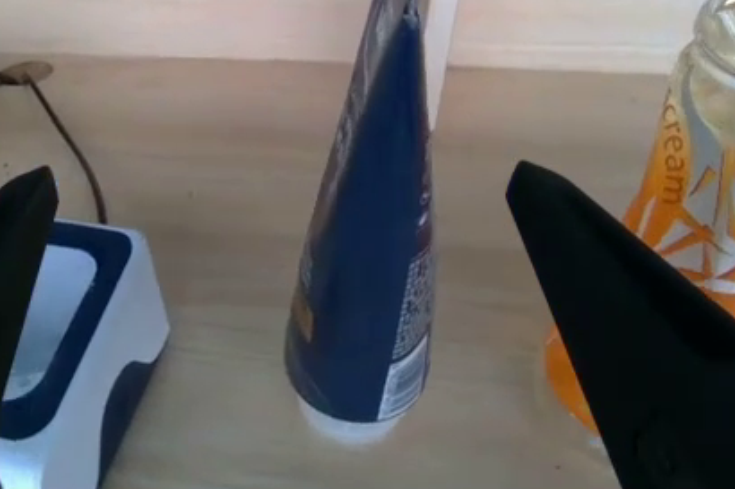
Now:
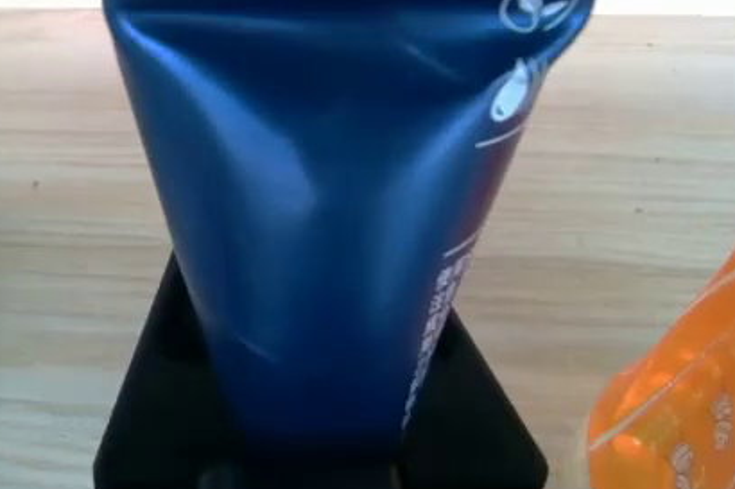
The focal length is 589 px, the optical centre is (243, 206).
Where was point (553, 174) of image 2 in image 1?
hidden
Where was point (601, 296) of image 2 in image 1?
hidden
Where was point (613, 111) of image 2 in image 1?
[589, 151]
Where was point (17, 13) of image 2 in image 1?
[144, 62]
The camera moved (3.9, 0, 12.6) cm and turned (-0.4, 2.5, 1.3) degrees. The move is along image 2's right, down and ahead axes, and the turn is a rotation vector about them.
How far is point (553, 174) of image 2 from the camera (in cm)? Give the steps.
Match in image 1: hidden, so can't triangulate
Depth ≈ 24.6 cm
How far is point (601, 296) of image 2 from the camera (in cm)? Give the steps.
Match in image 1: hidden, so can't triangulate
Depth ≈ 19.7 cm
